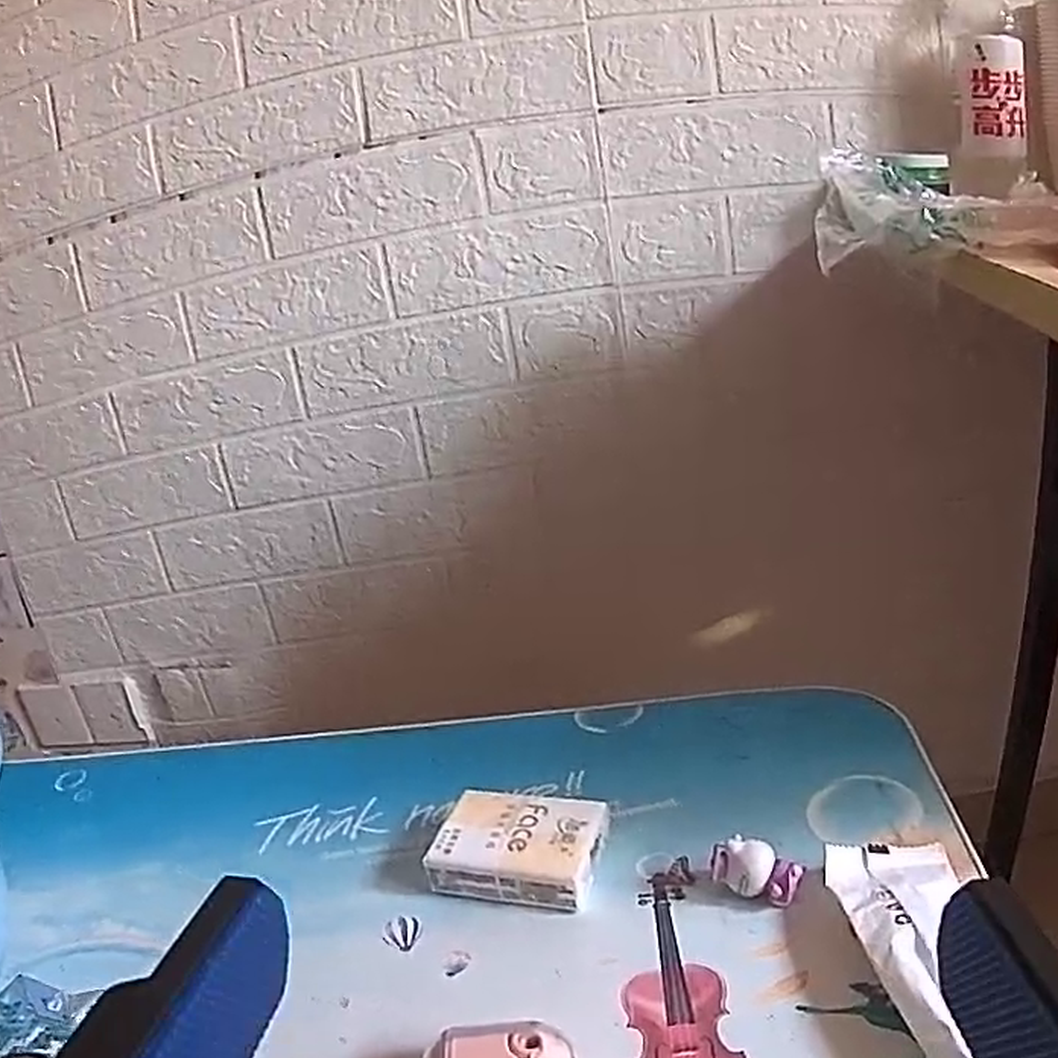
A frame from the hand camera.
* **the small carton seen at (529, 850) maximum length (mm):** 65
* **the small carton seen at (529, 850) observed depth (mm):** 350
